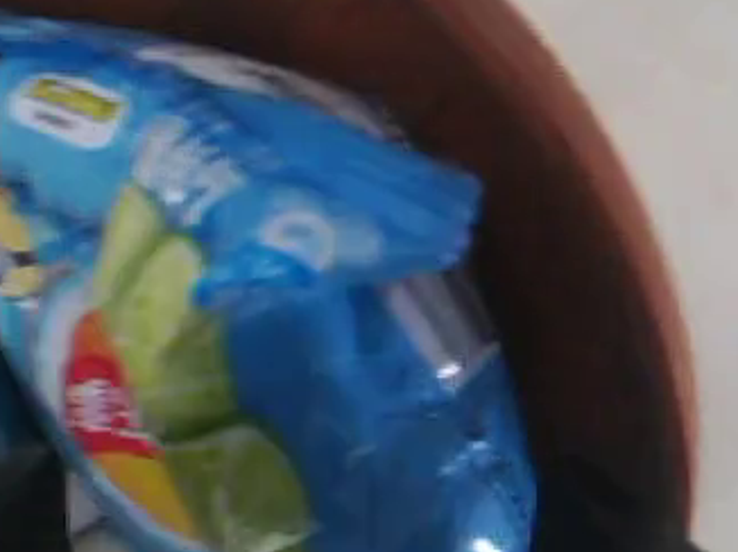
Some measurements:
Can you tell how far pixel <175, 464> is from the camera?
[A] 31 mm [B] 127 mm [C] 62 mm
B

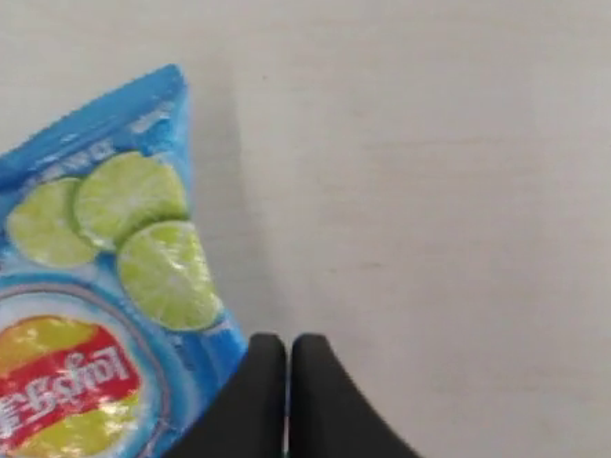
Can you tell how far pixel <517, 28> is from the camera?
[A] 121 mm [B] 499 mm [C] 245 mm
C

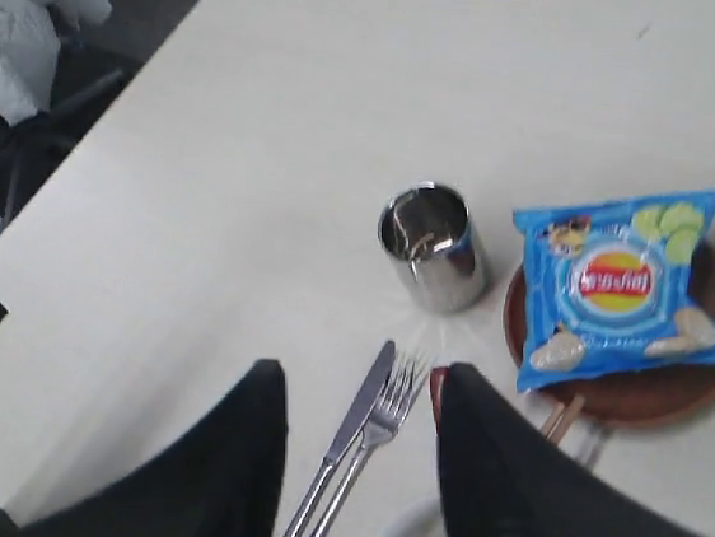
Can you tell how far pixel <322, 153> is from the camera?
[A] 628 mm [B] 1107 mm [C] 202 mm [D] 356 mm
A

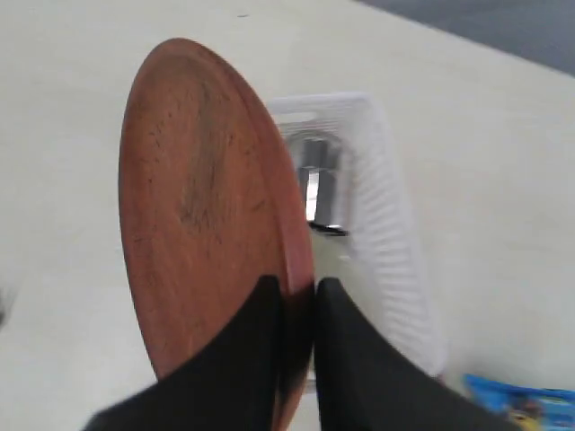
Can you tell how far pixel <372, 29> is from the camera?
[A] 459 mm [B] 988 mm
A

